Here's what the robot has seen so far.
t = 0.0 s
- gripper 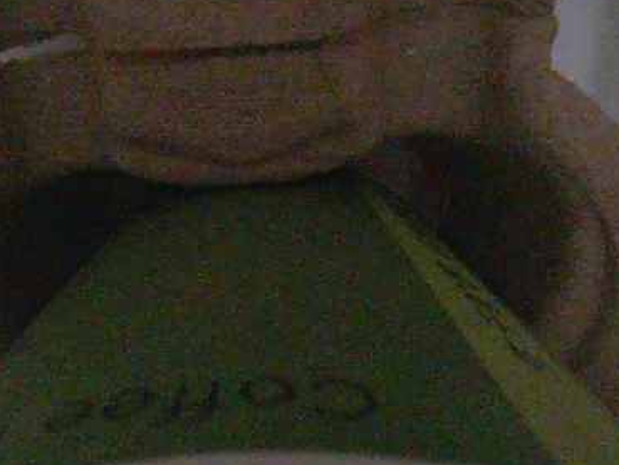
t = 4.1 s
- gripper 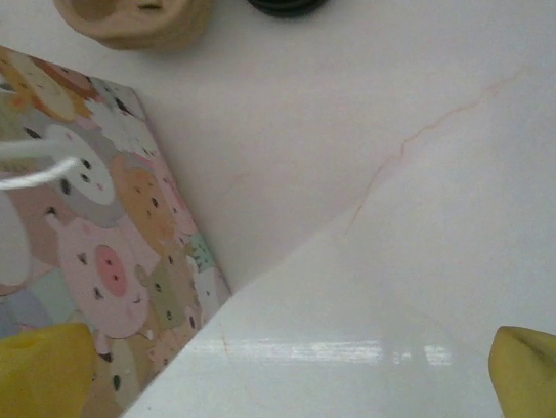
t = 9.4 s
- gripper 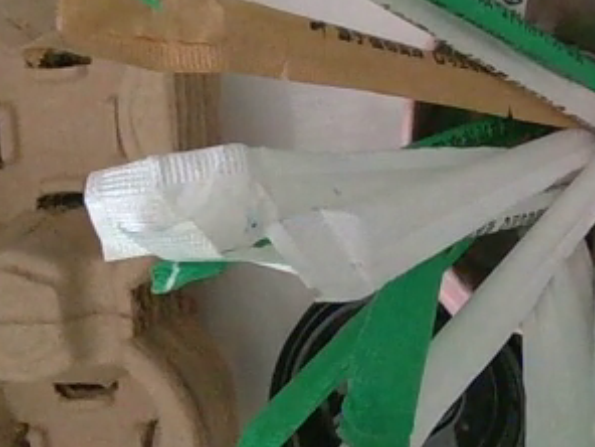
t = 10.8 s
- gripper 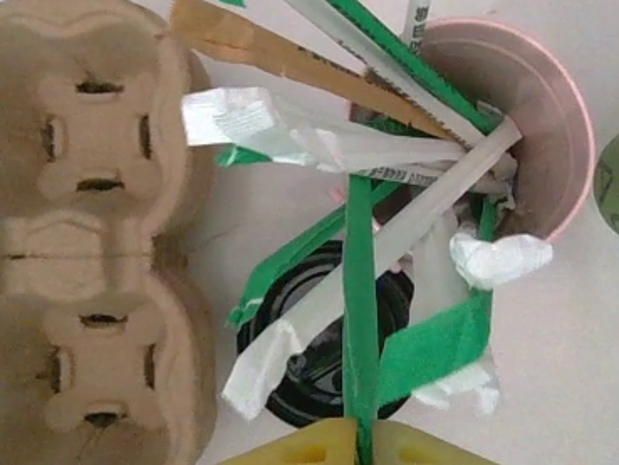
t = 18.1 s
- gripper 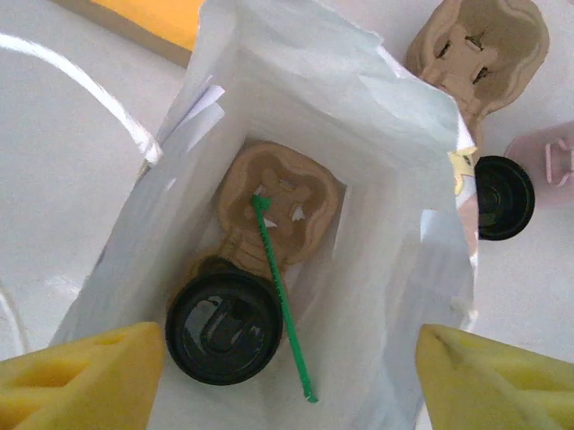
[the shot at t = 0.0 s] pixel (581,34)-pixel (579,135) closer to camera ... pixel (579,135)
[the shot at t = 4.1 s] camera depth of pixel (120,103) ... 0.313 m
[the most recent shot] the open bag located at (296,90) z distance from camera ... 0.181 m
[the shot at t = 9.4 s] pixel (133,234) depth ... 0.112 m
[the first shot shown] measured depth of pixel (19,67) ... 0.085 m
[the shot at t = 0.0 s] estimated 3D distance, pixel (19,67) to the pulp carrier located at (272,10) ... 0.035 m
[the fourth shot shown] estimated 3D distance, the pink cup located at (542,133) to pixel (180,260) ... 0.171 m
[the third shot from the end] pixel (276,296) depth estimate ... 0.303 m
